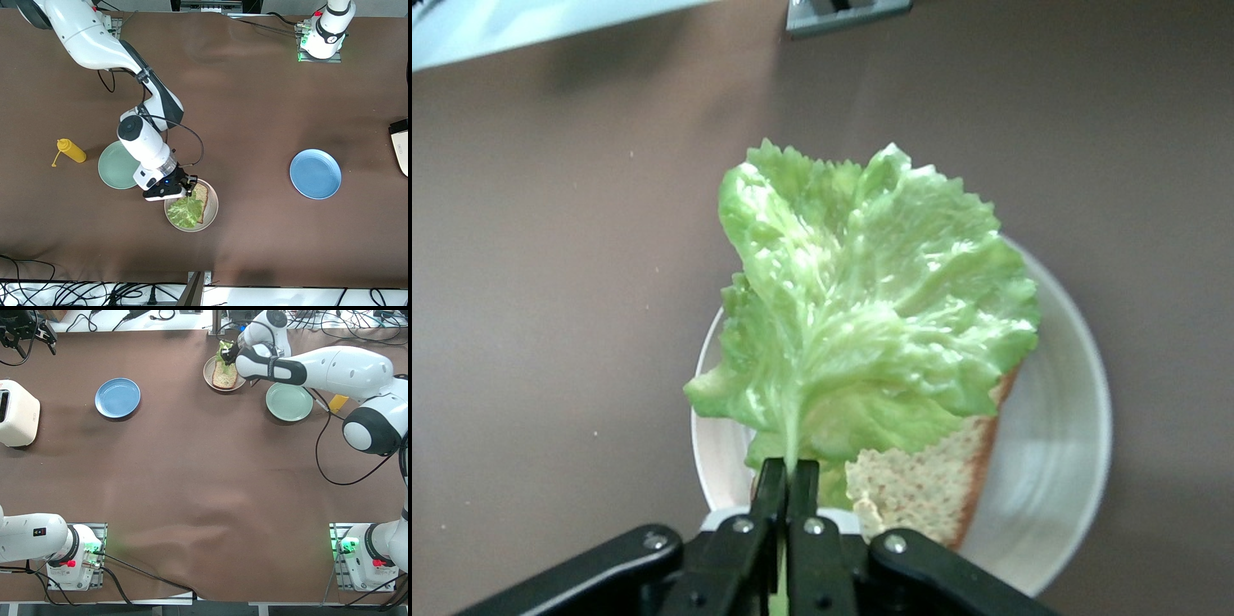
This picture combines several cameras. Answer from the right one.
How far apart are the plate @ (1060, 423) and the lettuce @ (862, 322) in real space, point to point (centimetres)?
12.6 cm
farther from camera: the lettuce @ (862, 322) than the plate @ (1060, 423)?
no
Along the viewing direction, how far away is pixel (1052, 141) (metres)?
0.255 m
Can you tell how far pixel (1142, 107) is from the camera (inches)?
9.5 in
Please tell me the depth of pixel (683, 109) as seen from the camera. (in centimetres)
34.4 cm
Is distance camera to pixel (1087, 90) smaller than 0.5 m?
yes
